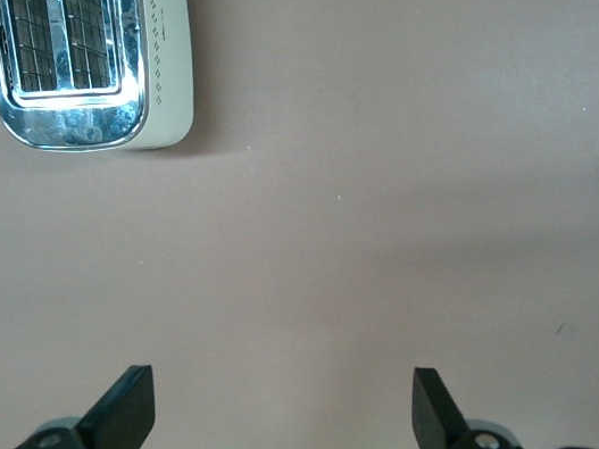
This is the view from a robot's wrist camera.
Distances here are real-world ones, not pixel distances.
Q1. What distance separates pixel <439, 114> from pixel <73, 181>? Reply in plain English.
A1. Pixel <73, 181> lies at a distance from pixel <439, 114> of about 0.507 m.

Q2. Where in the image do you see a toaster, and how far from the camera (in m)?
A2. <80, 47>, 0.449 m

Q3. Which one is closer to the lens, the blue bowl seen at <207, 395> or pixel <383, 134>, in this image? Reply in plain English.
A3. The camera can't see the blue bowl from here.

